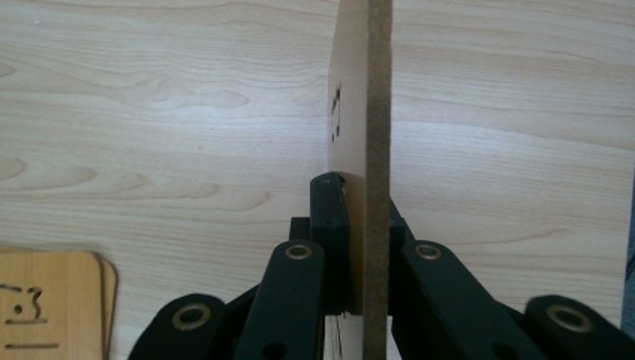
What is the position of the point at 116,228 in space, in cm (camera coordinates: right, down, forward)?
(-13.0, 3.1, 21.0)

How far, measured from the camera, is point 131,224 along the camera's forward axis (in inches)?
8.23

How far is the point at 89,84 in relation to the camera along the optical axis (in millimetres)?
215

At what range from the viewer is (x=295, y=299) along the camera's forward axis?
6.0cm

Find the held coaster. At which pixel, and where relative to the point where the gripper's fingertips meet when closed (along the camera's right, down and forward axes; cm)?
(367,113), offset (0.1, -2.1, -4.9)

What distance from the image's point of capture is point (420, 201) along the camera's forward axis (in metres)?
0.20

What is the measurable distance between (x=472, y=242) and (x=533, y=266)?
0.128 ft

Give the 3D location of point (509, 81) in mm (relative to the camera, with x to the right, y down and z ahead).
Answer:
(119, -61, 197)

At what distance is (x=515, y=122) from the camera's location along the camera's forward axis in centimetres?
19.6

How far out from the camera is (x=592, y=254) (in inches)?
7.55

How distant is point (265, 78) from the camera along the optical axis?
20.7cm

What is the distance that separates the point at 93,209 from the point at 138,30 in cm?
12.2

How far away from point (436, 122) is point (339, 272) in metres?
0.15

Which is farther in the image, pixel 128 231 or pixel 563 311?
pixel 128 231

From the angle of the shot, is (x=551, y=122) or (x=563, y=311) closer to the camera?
(x=563, y=311)

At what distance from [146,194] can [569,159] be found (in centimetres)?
26.4

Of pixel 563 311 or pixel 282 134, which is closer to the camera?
pixel 563 311

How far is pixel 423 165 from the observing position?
7.80 inches
